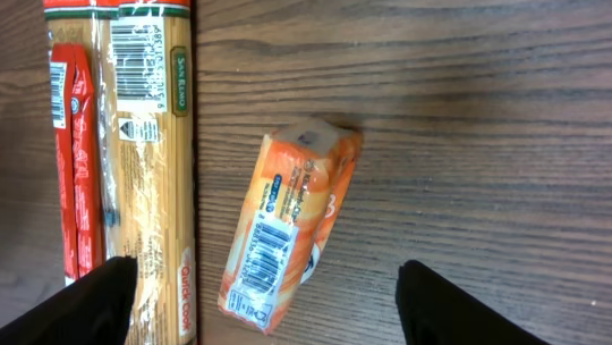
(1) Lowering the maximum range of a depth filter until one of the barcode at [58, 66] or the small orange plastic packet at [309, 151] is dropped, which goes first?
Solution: the barcode
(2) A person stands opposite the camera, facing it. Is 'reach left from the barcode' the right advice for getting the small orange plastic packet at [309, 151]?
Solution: yes
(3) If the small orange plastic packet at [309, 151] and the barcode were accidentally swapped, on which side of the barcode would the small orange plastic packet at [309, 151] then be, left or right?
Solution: left
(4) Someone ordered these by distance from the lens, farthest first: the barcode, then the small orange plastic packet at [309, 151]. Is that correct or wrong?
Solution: correct
